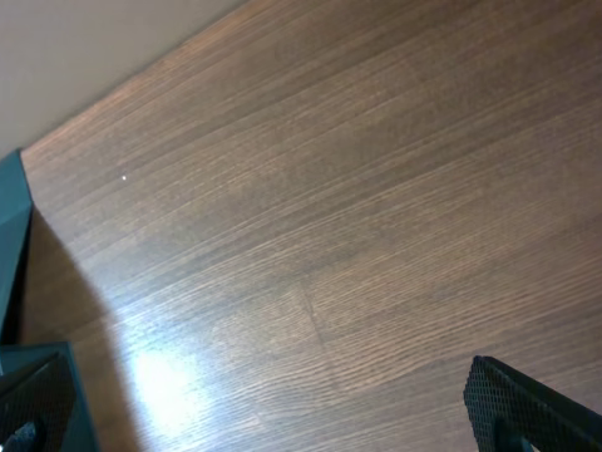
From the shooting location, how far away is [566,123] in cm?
32.8

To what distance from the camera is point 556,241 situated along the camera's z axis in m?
0.315

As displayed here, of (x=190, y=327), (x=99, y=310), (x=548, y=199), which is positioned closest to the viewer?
(x=548, y=199)

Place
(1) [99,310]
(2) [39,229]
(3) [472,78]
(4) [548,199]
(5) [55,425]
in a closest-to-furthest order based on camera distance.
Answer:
(5) [55,425], (4) [548,199], (3) [472,78], (1) [99,310], (2) [39,229]

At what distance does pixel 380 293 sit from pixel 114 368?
0.869 feet

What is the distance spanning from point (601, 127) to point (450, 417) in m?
0.246

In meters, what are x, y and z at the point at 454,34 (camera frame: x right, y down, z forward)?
(0.132, -0.166, 0.360)

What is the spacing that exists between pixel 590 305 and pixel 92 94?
506 mm

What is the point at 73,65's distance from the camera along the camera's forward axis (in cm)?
39.9

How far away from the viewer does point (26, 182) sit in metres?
0.451

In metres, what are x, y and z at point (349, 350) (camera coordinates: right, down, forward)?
(0.039, 0.102, 0.336)

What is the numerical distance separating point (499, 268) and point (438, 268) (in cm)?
4.4

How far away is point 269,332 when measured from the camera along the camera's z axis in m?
0.355

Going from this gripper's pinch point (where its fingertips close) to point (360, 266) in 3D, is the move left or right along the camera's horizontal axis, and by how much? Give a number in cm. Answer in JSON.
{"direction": "right", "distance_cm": 5.6}

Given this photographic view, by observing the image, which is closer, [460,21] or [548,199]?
[548,199]

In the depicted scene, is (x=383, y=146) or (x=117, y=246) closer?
(x=383, y=146)

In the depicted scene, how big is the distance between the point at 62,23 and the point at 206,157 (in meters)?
0.177

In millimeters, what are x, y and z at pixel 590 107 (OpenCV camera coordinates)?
(220, -91, 326)

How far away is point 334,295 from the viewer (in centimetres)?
34.7

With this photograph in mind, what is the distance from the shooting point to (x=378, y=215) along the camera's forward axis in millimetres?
350

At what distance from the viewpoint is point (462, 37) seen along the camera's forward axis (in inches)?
14.11

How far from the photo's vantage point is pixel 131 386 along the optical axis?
1.238ft

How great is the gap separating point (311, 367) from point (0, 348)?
268mm

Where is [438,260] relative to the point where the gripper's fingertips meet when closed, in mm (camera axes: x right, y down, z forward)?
(116, -7, 238)

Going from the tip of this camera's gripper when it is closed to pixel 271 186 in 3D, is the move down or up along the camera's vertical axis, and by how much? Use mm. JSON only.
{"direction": "up", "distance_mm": 71}

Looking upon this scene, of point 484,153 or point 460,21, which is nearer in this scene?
point 484,153

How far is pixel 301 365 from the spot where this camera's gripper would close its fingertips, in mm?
262
